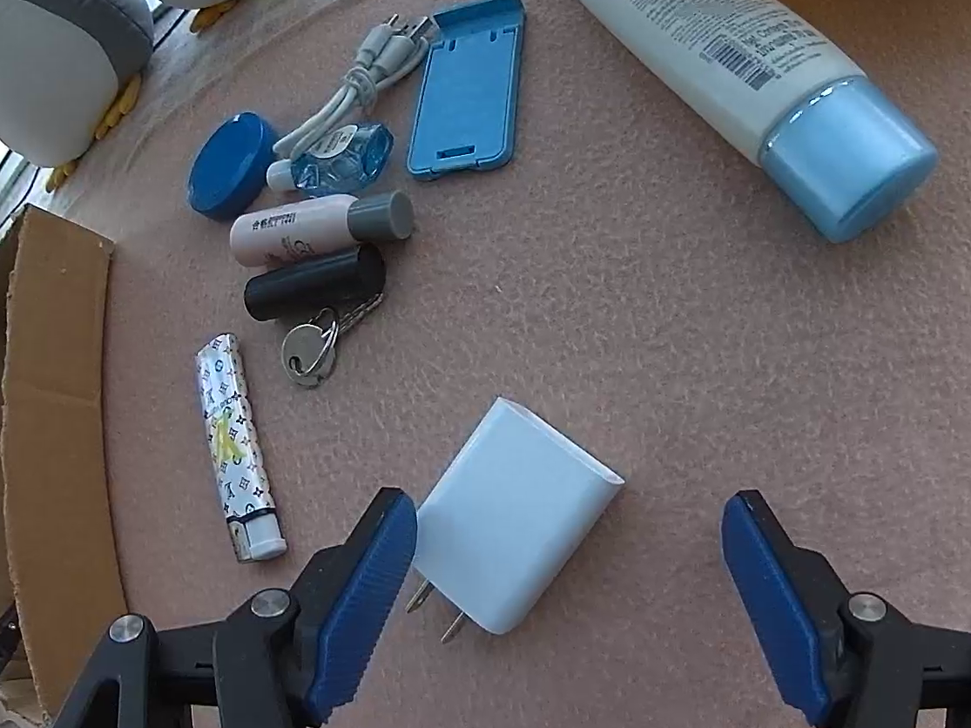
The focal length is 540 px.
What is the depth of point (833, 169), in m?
0.11
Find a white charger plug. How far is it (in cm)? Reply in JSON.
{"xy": [518, 500], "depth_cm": 11.6}
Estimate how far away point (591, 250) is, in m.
0.15
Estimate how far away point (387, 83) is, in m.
0.18
